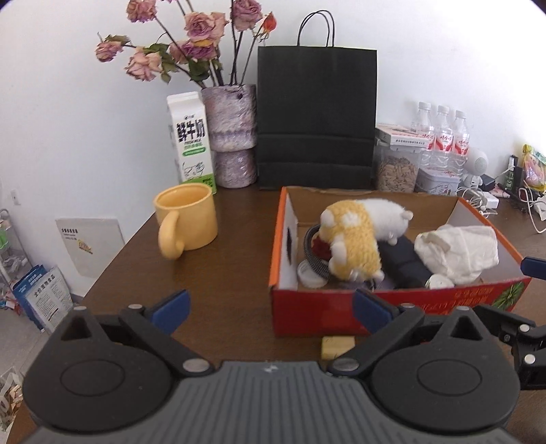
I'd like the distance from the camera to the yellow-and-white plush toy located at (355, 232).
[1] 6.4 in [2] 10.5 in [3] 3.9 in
[2] 10.5 in
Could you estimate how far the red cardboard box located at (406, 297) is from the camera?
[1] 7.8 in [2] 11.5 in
[1] 7.8 in
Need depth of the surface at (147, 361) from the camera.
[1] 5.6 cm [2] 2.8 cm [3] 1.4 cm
[1] 5.6 cm
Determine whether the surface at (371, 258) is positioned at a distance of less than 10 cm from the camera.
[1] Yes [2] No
[2] No
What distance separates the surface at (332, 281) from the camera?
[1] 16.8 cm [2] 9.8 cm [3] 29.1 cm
[3] 29.1 cm
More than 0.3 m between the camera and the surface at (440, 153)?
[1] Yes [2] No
[1] Yes
